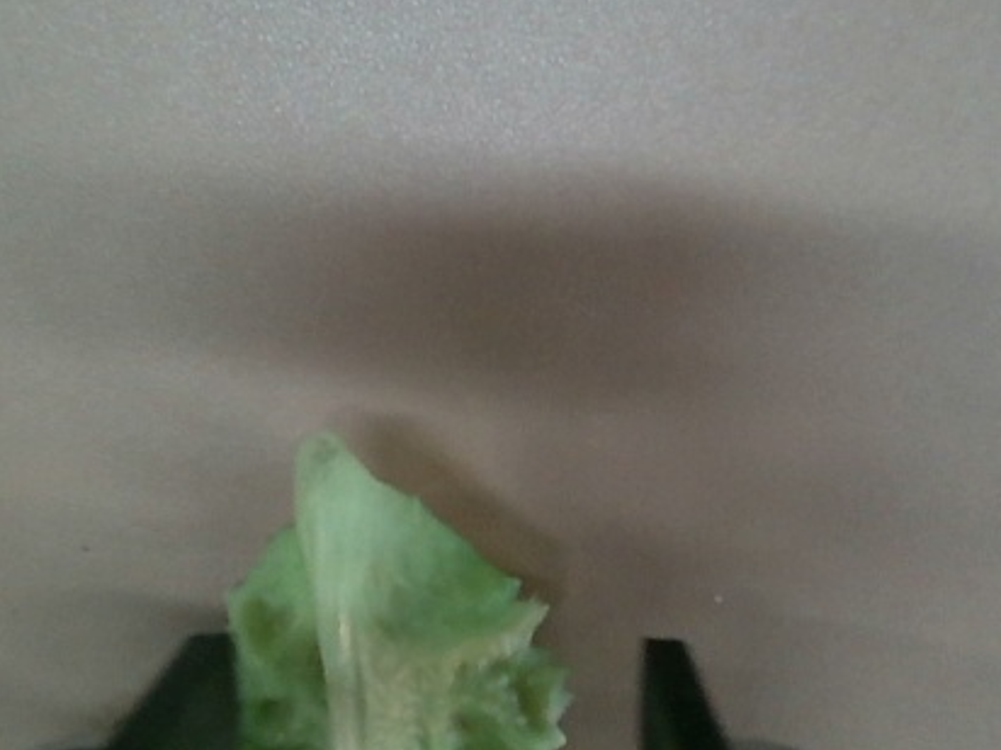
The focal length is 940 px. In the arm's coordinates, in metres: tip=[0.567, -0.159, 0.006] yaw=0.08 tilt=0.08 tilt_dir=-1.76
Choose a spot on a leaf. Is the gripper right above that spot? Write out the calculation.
Leaf: pixel (380, 746)
Spot straight below the gripper: (444, 681)
Error right in the picture ~ -0.009 m
Error up in the picture ~ -0.005 m
Picture right, in the arm's axes = (cos(yaw), sin(yaw)) = (cos(0.08), sin(0.08)) = (0.997, 0.080)
Picture up, in the arm's axes = (-sin(yaw), cos(yaw)) = (-0.080, 0.997)
Move = error right * picture right + error up * picture up = -0.009 * (0.997, 0.080) + (-0.005) * (-0.080, 0.997) = (-0.009, -0.006) m
Target = tip + move = (0.567, -0.159) + (-0.009, -0.006) = (0.558, -0.165) m
Length of the move = sqrt((-0.009)**2 + (-0.006)**2) = 0.011 m
Lined up (within 0.02 m)? 0.011 < 0.02, so yes
